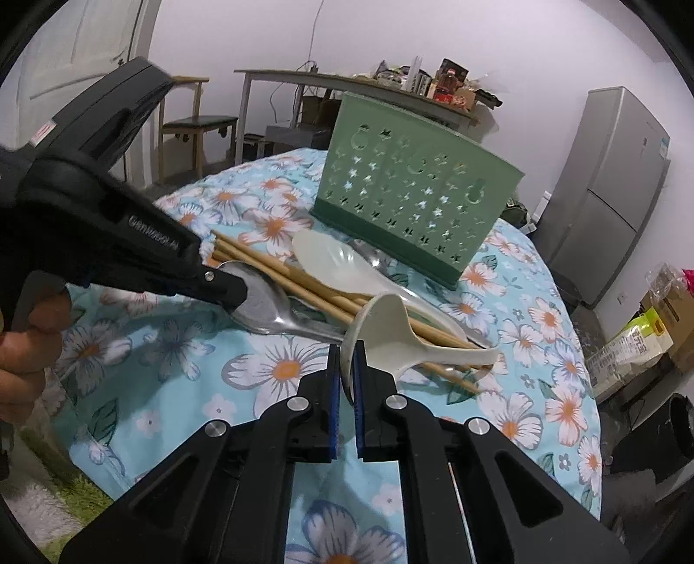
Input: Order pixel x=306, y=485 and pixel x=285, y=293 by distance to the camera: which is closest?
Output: Pixel x=306, y=485 is closer to the camera.
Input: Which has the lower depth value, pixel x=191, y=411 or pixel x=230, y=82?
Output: Should be pixel x=191, y=411.
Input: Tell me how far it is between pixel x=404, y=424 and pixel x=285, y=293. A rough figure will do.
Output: I get 0.14 m.
